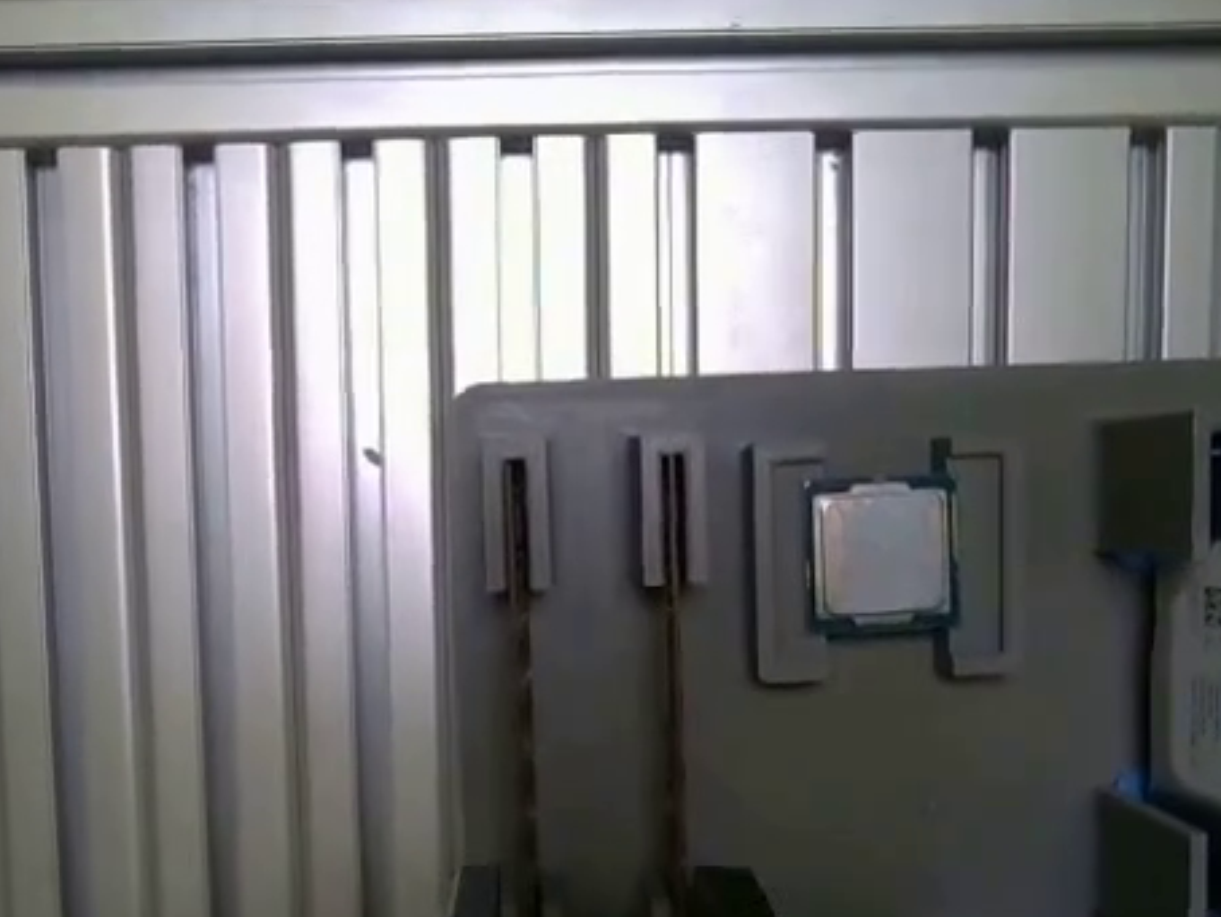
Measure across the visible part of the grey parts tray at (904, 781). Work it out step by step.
Physical size ~ 17.2 cm
Edge pixels: (456, 721), (1142, 718)
Apparent size = sqrt((1142 - 456)**2 + (721 - 718)**2) = 686 px
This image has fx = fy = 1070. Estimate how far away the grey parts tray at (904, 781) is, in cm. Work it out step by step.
Distance = focal length * physical size / apparent size = 1070 * 17.2 / 686 = 26.8 cm
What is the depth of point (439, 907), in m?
0.278
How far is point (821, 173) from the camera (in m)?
0.265
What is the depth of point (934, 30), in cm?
25.9
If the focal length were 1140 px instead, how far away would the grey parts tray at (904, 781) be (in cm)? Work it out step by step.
Distance = focal length * physical size / apparent size = 1140 * 17.2 / 686 = 28.6 cm
